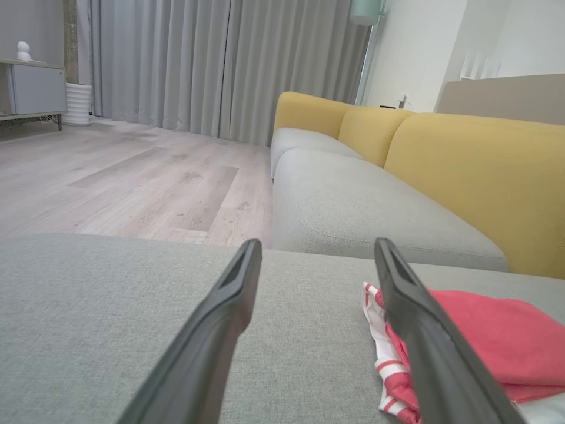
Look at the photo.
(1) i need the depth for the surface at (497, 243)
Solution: 0.737 m.
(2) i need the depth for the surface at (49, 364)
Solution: 0.206 m.
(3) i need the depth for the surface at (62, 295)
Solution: 0.274 m.
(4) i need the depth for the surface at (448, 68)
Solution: 1.639 m.
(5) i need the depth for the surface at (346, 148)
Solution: 1.996 m.
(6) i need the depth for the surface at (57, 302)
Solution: 0.264 m.
